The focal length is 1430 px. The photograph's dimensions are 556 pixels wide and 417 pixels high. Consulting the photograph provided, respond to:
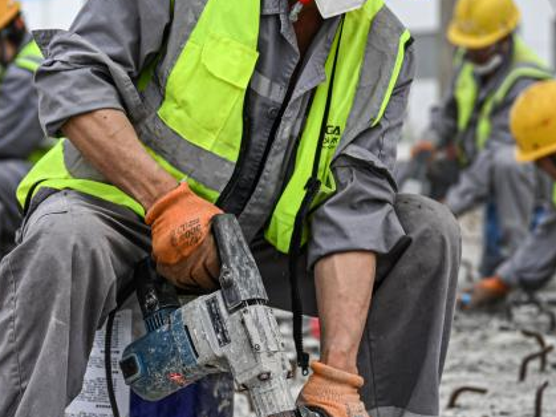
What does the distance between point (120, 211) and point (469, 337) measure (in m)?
3.53

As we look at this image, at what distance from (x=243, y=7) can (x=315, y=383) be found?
81 centimetres

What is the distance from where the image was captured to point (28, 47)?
6136mm

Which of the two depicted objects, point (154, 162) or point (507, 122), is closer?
point (154, 162)

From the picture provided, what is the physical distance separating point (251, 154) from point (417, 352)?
0.59 metres

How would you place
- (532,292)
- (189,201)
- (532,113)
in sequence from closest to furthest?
1. (189,201)
2. (532,113)
3. (532,292)

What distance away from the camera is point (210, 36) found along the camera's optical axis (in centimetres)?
301

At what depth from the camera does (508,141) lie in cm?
766

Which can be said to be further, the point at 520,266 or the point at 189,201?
the point at 520,266

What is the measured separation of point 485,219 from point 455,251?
4.69m

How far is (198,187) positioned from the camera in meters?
3.02

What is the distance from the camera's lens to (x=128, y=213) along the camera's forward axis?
9.75 ft

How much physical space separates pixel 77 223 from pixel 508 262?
14.6 feet

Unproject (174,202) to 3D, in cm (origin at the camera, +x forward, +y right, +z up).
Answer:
(281, -20, 1)

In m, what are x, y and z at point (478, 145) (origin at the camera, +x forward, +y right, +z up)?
(7.91, 1.10, 0.34)

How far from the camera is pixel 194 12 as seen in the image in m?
3.03

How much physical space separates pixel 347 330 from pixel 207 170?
1.46 feet

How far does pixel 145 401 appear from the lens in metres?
3.05

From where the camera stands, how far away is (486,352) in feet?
19.3

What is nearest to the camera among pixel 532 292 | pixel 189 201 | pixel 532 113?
pixel 189 201

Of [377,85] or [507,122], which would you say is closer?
[377,85]

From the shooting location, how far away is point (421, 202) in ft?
10.6

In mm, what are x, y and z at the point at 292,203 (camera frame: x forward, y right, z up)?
(3097, 31, 10)
